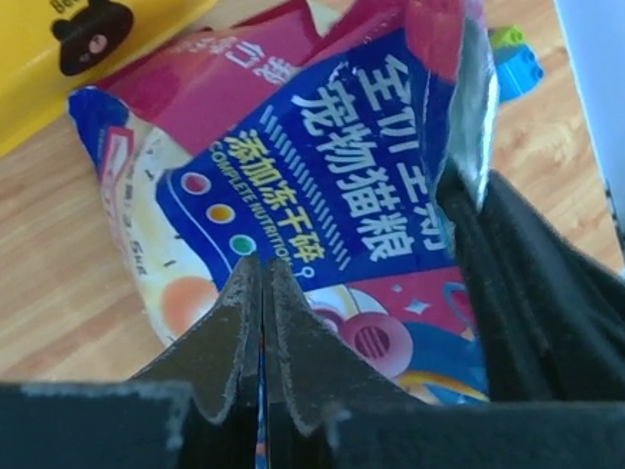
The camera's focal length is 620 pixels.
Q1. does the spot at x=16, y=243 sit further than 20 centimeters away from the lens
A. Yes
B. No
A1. A

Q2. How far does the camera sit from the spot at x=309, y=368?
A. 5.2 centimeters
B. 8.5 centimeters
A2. B

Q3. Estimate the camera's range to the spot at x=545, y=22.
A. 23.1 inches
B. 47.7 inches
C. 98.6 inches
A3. A

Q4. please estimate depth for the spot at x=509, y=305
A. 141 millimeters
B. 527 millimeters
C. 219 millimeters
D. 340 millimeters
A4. A

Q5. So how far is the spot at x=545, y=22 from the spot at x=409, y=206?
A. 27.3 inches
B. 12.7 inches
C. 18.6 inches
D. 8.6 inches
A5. C

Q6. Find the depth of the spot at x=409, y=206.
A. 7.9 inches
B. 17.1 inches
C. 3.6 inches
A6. A

